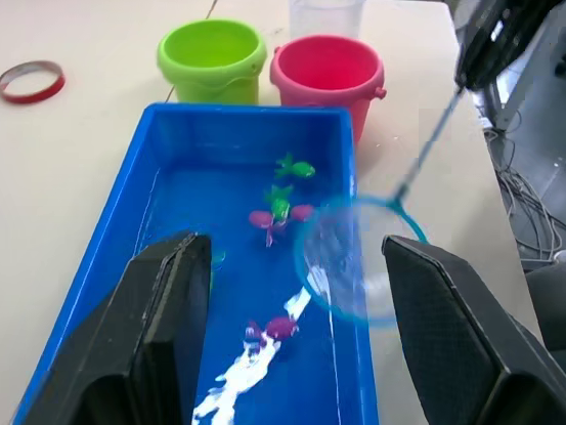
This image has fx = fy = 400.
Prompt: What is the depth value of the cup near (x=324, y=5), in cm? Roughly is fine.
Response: 52

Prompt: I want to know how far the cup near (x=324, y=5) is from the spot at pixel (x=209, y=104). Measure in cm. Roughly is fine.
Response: 24

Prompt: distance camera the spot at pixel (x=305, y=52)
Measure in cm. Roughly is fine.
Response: 44

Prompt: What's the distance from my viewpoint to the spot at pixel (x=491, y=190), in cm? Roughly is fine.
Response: 41

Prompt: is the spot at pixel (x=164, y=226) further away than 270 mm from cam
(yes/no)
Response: yes

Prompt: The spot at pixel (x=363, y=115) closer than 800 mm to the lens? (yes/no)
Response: yes

